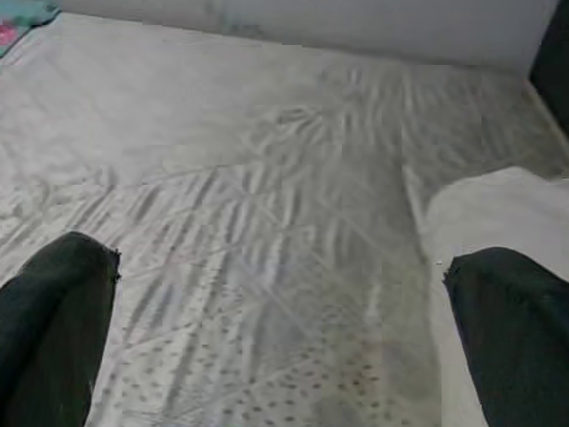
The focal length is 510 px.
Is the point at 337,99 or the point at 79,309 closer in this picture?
the point at 79,309

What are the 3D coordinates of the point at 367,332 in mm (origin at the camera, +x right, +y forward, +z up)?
(95, 593, -139)

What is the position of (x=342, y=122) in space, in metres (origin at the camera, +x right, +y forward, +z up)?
(0.110, 1.014, 0.174)

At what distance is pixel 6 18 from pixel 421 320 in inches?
49.78

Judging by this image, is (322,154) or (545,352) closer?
(545,352)

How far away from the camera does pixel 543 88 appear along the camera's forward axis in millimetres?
1196

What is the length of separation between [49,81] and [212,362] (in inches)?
30.91

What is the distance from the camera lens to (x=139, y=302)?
57.7 centimetres

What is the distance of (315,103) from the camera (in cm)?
107.5

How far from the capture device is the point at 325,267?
672mm

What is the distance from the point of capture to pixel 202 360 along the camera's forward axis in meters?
0.524

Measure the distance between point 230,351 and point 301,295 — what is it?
12.6 cm

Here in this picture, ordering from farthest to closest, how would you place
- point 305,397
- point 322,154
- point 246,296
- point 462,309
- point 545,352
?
point 322,154 → point 246,296 → point 305,397 → point 462,309 → point 545,352

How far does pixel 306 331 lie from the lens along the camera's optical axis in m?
0.579

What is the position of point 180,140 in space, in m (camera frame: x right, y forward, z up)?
(-0.184, 0.892, 0.127)

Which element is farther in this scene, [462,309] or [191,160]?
[191,160]

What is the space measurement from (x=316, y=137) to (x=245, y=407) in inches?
22.82

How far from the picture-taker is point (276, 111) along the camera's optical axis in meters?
1.025

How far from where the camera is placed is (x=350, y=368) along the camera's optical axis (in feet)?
1.796

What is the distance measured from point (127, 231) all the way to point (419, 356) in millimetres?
401

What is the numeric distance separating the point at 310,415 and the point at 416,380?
0.428ft

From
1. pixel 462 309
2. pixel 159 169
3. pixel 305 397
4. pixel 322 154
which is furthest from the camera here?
pixel 322 154

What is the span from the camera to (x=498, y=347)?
0.088 metres
